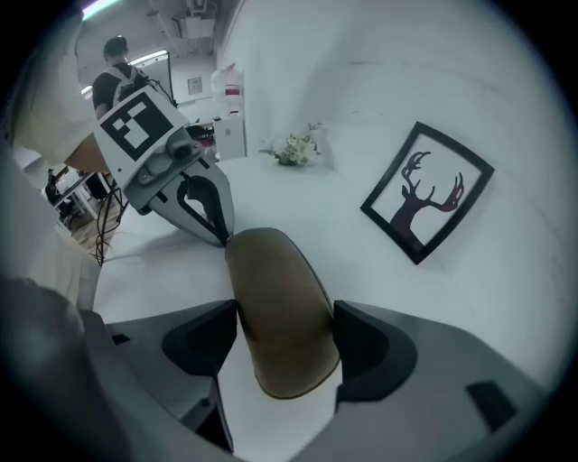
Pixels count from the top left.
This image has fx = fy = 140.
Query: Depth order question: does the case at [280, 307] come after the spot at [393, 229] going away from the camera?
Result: No
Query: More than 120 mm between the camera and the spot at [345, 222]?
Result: Yes
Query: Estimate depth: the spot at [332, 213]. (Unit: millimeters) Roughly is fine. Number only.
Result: 252
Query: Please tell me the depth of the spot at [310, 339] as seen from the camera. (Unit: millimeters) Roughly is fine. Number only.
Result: 71
